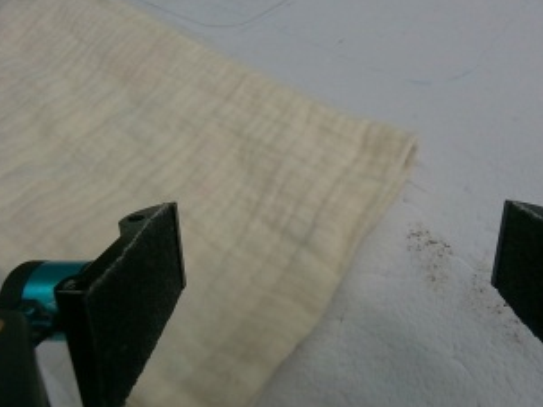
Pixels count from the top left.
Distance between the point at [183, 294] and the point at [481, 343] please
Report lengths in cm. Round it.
Looks like 10 cm.
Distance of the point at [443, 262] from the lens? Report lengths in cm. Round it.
Approximately 14 cm.
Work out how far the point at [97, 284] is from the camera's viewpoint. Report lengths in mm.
The depth is 68 mm.
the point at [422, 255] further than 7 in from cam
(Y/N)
N
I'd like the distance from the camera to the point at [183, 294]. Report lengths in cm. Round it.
It's about 14 cm away.
